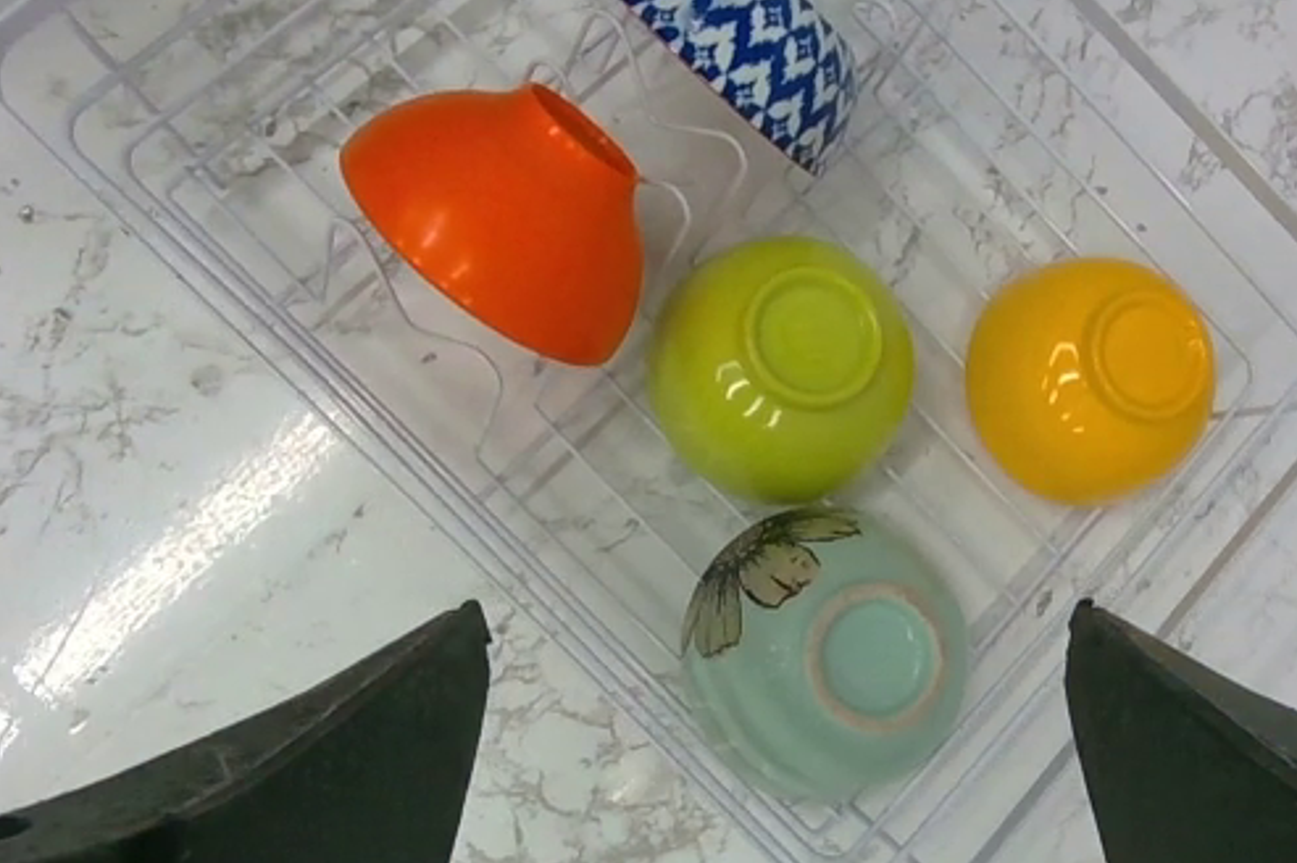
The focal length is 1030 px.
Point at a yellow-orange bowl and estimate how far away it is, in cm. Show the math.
Position in the image: (1093, 364)
Edge pixels: (980, 433), (1204, 321)
Span in pixels = √((1204 - 980)² + (433 - 321)²) = 250 px
Real span ≈ 10.0 cm
Depth = focal length × real span / span in pixels = 1030 × 10.0 / 250 = 41.2 cm
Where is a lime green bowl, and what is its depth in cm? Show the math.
Position in the image: (782, 348)
Edge pixels: (666, 428), (899, 311)
Span in pixels = √((899 - 666)² + (428 - 311)²) = 261 px
Real span ≈ 10.0 cm
Depth = focal length × real span / span in pixels = 1030 × 10.0 / 261 = 39.5 cm
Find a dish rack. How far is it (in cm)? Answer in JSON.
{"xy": [198, 67], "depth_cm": 42.4}
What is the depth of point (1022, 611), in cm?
46.7
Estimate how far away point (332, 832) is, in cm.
10.0
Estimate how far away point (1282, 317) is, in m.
0.511
